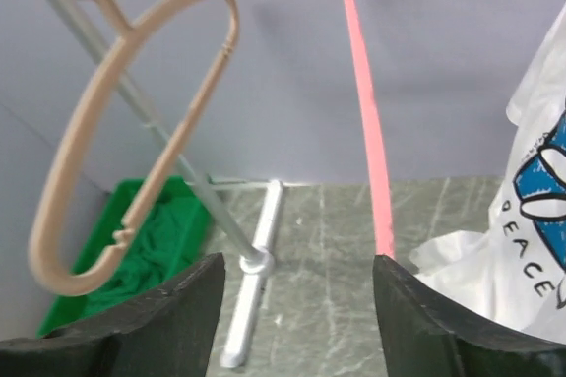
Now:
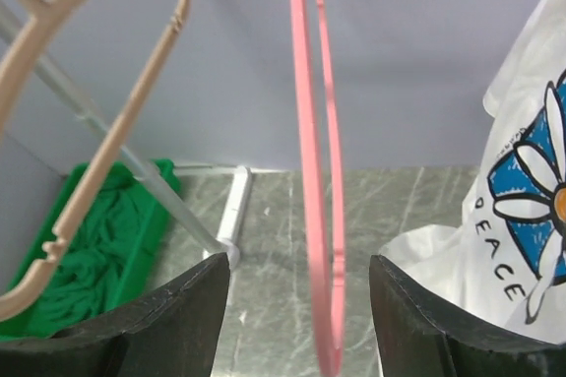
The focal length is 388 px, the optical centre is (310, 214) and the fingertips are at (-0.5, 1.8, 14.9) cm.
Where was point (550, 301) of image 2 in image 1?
out of view
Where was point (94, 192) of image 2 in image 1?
[156, 192]
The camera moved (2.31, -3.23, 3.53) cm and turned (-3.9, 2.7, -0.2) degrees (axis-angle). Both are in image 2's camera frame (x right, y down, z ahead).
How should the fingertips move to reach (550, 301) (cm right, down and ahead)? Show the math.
Match in image 1: out of view, so can't triangulate
Depth by eye ≈ 28.4 cm
Right of the camera ≈ 17.8 cm
Down from the camera ≈ 6.5 cm
Offset = (right, down, depth) - fingertips = (17.8, 6.5, 28.4) - (-0.5, 1.8, 14.9) = (18.3, 4.7, 13.5) cm
Between the fingers? no
